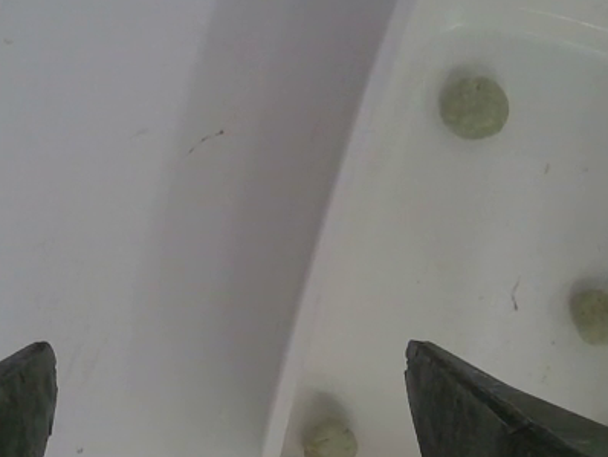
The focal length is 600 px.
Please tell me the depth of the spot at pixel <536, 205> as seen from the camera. 14.4 in
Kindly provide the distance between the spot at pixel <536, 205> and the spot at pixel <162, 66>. 9.0 in
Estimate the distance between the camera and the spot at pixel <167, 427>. 12.9 in
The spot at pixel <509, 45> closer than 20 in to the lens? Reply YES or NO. YES
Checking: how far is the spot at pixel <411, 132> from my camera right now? 13.9 in
